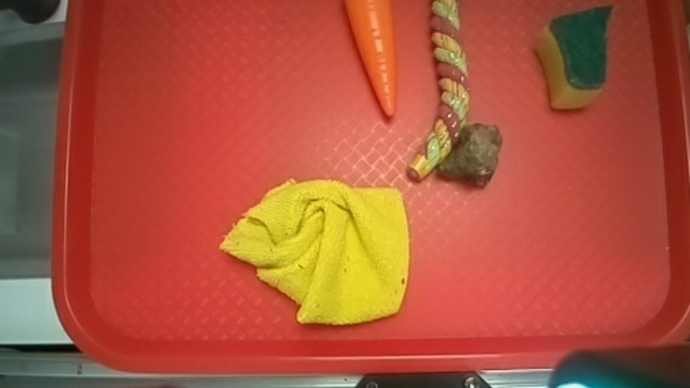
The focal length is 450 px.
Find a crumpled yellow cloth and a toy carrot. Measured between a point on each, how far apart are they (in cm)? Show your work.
Crumpled yellow cloth: pixel (328, 252), depth ~ 26.2 cm
Toy carrot: pixel (369, 28), depth ~ 27.3 cm
Gap across the image ~ 14.0 cm
Depth gap = 27.3 - 26.2 = 1.1 cm
Total distance = sqrt(gap across the image**2 + depth gap**2) = sqrt(14.0**2 + 1.1**2) = 14.0 cm
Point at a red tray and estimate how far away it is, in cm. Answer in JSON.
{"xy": [176, 336], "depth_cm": 27.8}
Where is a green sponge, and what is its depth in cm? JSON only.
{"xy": [578, 55], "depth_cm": 26.3}
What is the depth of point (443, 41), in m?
0.277
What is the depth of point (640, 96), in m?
0.294
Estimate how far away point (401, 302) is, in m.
0.273
